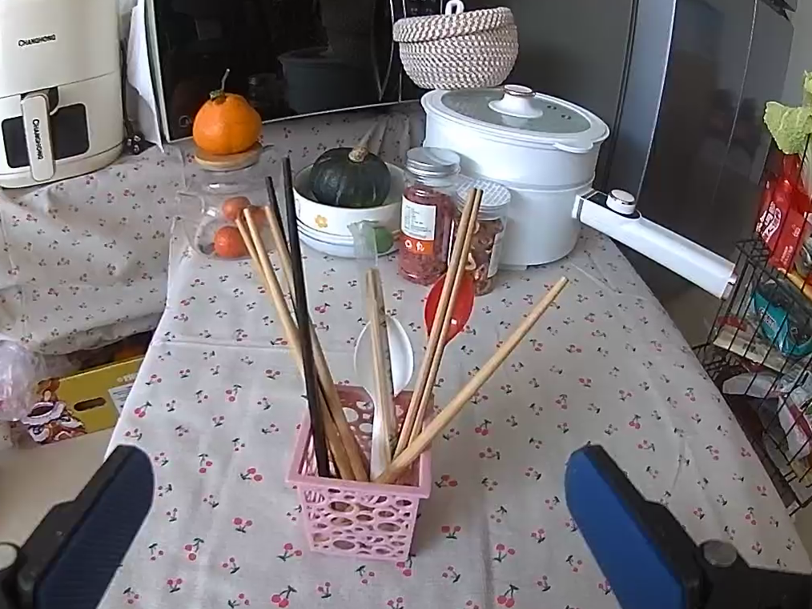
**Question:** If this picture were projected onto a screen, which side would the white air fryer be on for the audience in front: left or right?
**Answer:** left

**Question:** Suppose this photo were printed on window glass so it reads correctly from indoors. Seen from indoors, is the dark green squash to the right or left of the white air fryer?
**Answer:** right

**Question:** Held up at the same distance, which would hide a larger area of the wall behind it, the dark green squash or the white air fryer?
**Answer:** the white air fryer

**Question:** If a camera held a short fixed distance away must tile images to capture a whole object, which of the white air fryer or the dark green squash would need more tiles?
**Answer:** the white air fryer

